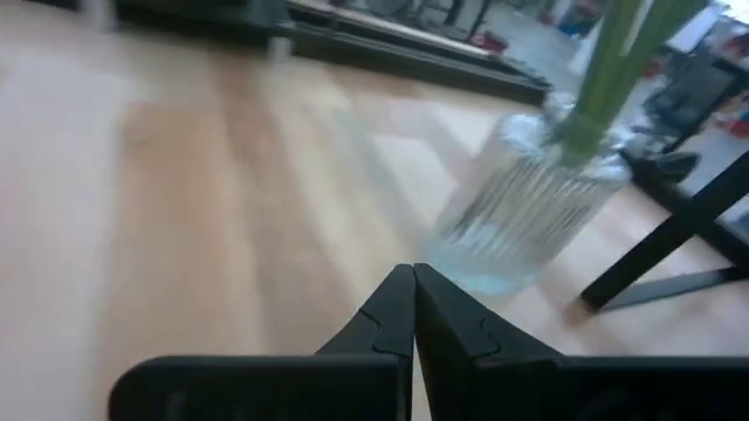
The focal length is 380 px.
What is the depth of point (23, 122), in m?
0.148
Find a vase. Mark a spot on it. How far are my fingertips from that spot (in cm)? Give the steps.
Where the fingertips would meet: at (412, 277), depth ≈ 10.9 cm
Vase: at (529, 197), depth ≈ 14.4 cm
Ahead = object depth − fingertip depth = 14.4 − 10.9 = 3.5 cm
Right of the fingertips ≈ 4.8 cm
Down from the fingertips ≈ -2.4 cm
Straight-line distance = √(ahead² + right² + down²) = √(3.5² + 4.8² + (-2.4)²) = 6.4 cm
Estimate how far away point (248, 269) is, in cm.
13.4
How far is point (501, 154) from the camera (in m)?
0.143
